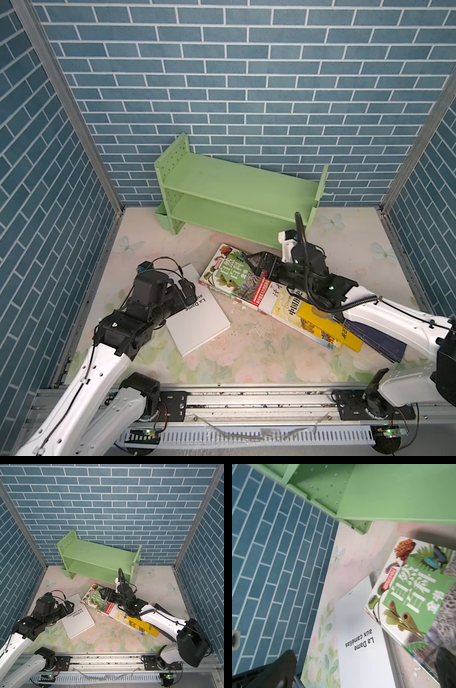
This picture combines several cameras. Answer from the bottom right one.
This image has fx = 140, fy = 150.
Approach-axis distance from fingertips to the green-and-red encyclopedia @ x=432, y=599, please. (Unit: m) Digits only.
0.136
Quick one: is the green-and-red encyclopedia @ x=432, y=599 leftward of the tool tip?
No
